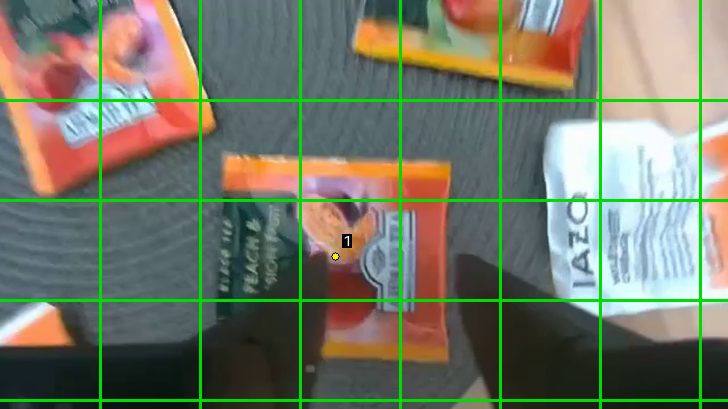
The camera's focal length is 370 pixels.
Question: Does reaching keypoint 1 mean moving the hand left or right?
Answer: left

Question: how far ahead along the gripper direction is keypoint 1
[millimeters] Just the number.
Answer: 10

